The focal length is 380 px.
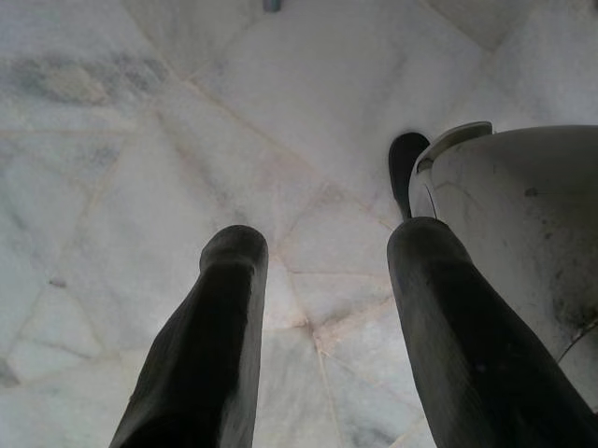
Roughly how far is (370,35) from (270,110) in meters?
0.17

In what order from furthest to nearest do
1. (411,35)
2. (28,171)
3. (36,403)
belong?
(36,403)
(28,171)
(411,35)

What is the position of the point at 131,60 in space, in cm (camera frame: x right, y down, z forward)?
(-24.9, -23.7, 55.1)

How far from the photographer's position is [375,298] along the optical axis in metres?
0.59

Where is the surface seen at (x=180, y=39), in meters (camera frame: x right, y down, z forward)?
(-0.173, -0.261, 0.539)

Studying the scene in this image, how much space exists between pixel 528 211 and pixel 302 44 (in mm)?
482

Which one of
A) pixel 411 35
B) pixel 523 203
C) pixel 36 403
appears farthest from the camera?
pixel 36 403

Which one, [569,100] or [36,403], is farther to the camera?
[36,403]

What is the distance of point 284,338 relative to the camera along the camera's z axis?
0.61 m

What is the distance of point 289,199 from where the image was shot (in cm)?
57.0

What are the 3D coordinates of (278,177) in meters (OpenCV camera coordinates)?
(-0.035, -0.067, 0.565)

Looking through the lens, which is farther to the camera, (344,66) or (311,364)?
(311,364)

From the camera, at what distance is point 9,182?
60.7 cm

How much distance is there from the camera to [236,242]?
0.292 feet

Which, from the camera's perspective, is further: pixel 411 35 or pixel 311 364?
pixel 311 364

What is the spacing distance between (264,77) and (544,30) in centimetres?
38.0

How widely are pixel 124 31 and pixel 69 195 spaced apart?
26.5 centimetres

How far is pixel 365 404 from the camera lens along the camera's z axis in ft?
2.02

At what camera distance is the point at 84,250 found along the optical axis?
0.61 m

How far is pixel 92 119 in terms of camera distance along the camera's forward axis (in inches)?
22.58

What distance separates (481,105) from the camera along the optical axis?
527mm

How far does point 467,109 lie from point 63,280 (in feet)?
2.25

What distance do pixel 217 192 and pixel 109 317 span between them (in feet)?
0.94
